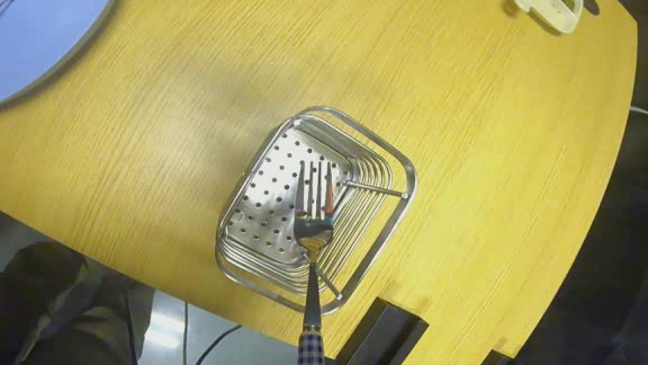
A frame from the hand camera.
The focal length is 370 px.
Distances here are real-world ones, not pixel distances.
**Next, the distance between point (430, 327) and point (429, 0). Reply in plain English.**
The estimated distance from point (429, 0) to point (430, 327) is 359 mm.

**How far does the wooden table located at (284, 17) lie from the point of view of this shot? Reply in plain English.**
Along the camera's viewing axis, the wooden table located at (284, 17) is 268 mm out.

**Distance of point (429, 0) from the lens? Reply in plain English.**
The z-distance from the camera to point (429, 0) is 298 mm.

**Quick one: point (153, 258) nearer the lens than point (496, 242)?**
Yes

**What's the depth of point (430, 327) in this frame? Reply in plain English.**
The photo places point (430, 327) at a depth of 319 mm.

**What's the depth to point (414, 68)? Reply in plain English.**
The camera is separated from point (414, 68) by 299 mm.

